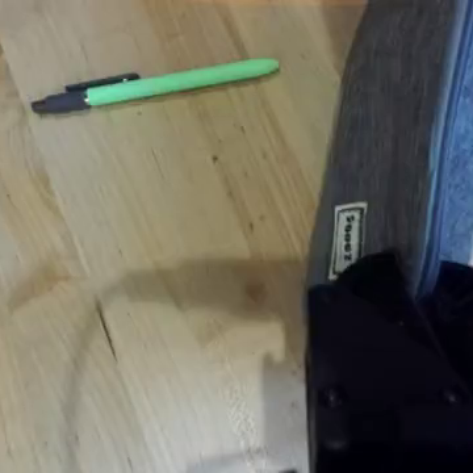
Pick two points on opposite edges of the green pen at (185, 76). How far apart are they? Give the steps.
True size: about 14.7 cm
Edge pixels: (31, 105), (275, 60)
Size in pixels = sqrt((275 - 31)^2 + (105 - 60)^2) = 248 px
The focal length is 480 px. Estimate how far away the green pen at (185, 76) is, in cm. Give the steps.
Distance = focal length * true size / size in pixels = 480 * 14.7 / 248 = 28.5 cm
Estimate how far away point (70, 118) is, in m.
0.289
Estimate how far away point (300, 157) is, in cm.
28.3
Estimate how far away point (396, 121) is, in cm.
19.3
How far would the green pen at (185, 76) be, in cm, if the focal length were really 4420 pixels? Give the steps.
Distance = focal length * true size / size in pixels = 4420 * 14.7 / 248 = 262.0 cm
